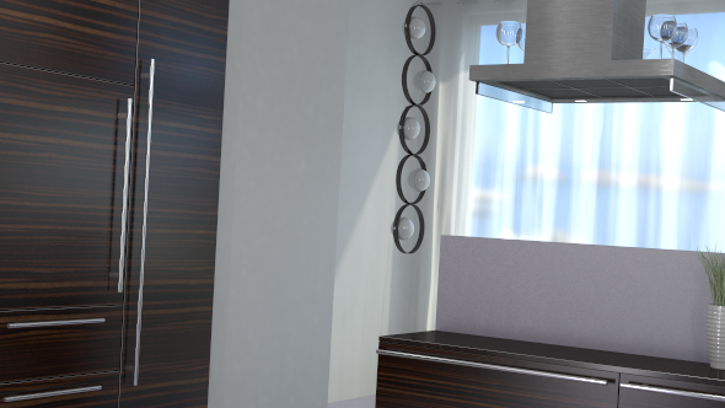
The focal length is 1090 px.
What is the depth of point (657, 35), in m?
4.739
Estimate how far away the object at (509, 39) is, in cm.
516.7
